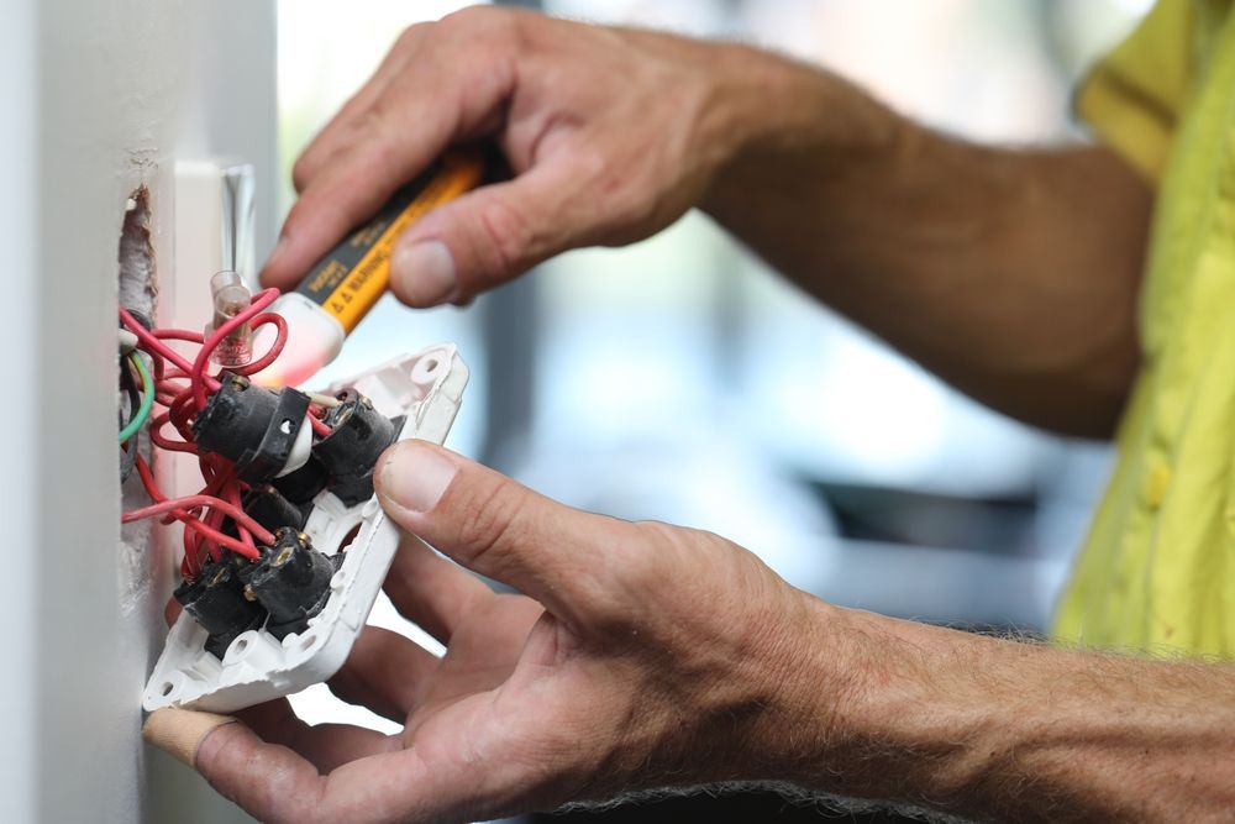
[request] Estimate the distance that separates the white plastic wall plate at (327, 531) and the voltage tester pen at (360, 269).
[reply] 121 mm
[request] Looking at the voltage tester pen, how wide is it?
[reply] 21 mm
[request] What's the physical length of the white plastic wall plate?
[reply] 110 mm
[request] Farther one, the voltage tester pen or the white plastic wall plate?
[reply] the voltage tester pen
